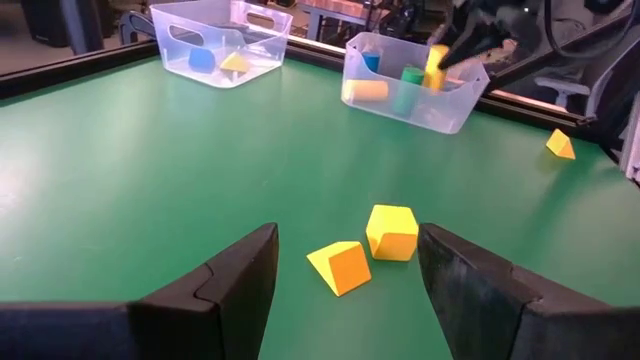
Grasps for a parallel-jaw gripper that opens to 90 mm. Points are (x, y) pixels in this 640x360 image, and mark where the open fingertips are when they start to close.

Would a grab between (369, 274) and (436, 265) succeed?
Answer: No

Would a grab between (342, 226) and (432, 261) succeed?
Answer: Yes

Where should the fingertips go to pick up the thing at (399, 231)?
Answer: [[356, 239], [417, 243]]

